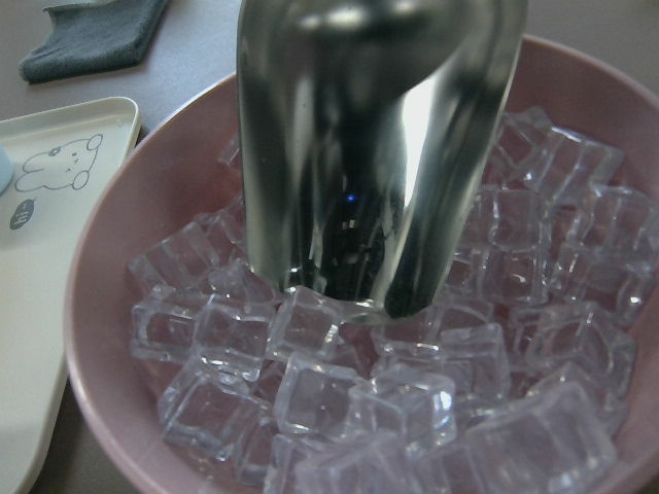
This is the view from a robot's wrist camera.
Along the camera's viewing axis, the surface at (654, 90) is 0.293 meters out.
From the lens, the surface at (338, 408) is about 0.133 meters away.
The surface at (578, 39) is at a depth of 0.336 meters.
The camera depth at the surface at (543, 136) is 0.196 meters.
